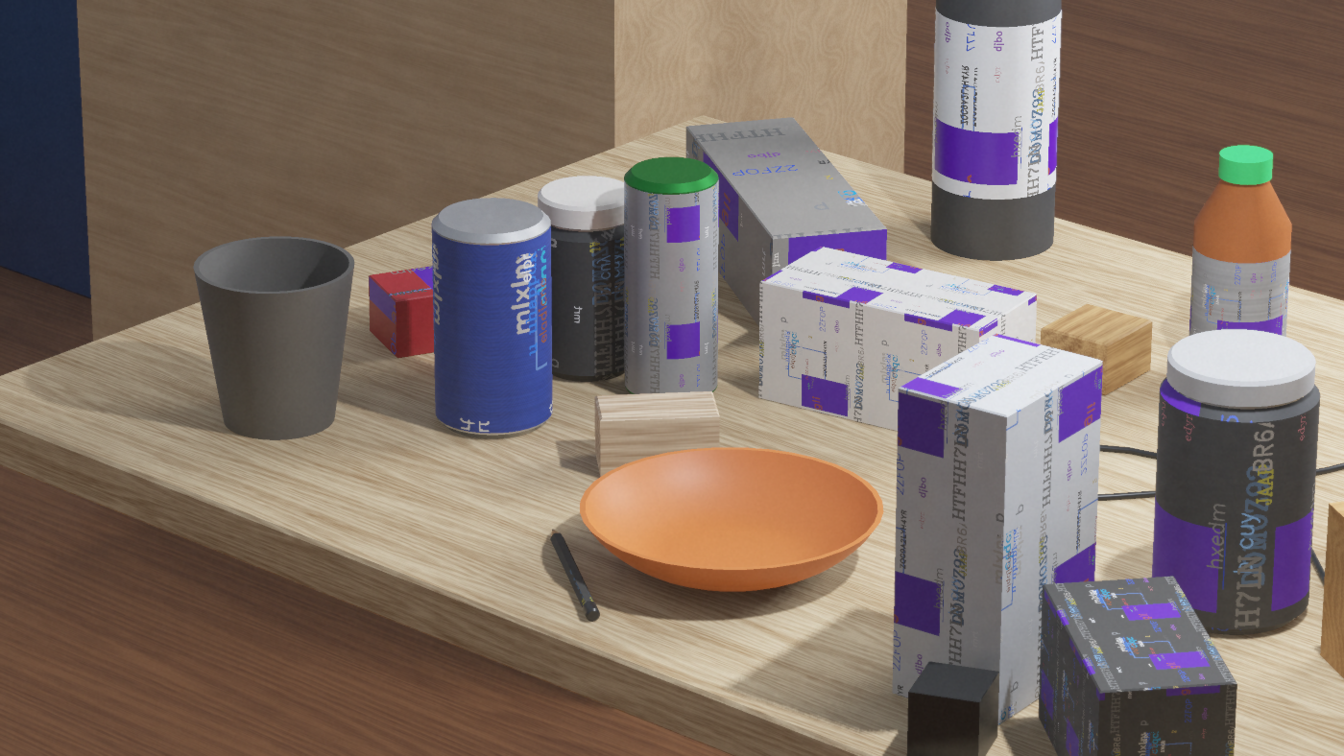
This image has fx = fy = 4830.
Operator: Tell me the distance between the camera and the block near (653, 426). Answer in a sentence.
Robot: The depth is 2.63m.
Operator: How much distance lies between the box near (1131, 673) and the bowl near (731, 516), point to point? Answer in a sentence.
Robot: My estimate is 0.38m.
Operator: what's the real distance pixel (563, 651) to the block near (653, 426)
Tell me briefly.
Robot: Somewhere around 0.21m.
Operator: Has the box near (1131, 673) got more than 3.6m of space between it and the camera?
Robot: no
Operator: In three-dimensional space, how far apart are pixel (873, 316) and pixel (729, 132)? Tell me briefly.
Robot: About 0.31m.
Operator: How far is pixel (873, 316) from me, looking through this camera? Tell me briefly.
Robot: Roughly 2.69m from the viewpoint.
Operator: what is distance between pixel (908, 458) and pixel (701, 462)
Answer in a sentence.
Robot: It's about 0.28m.
